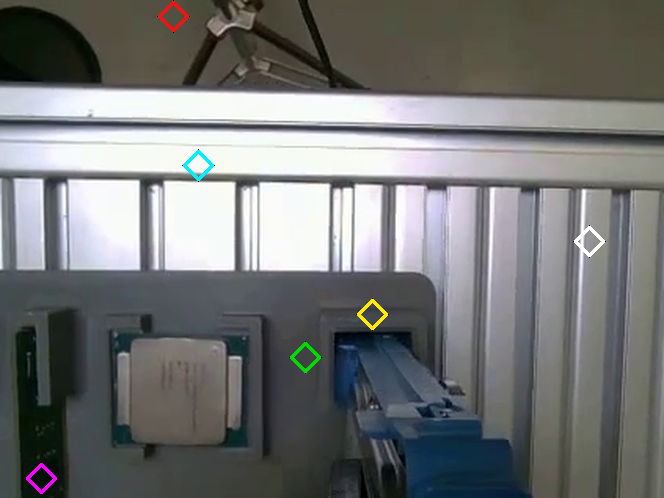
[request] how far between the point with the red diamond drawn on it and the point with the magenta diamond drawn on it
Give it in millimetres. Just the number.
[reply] 1006
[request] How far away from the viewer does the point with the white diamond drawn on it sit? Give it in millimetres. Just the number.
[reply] 262
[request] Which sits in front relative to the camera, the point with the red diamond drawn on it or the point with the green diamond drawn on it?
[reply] point with the green diamond drawn on it
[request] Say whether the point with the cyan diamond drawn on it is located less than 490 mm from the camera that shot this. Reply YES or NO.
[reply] YES
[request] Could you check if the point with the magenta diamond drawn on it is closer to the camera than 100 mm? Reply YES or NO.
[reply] NO
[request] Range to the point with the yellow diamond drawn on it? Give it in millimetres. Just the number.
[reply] 240
